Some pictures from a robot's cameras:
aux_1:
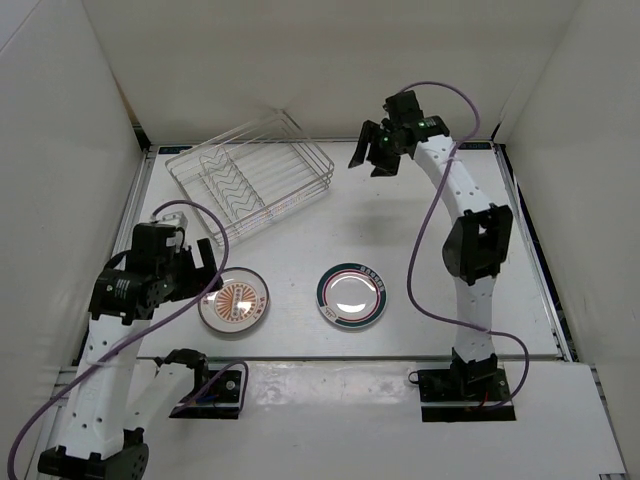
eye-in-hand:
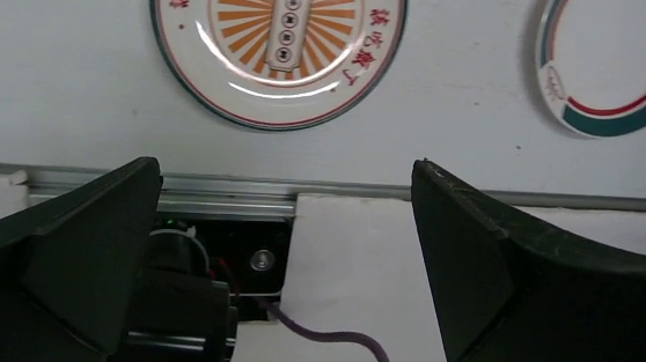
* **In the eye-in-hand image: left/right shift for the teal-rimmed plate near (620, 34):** Right: 11.4 inches
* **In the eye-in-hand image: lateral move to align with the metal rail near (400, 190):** Right: 3.7 inches
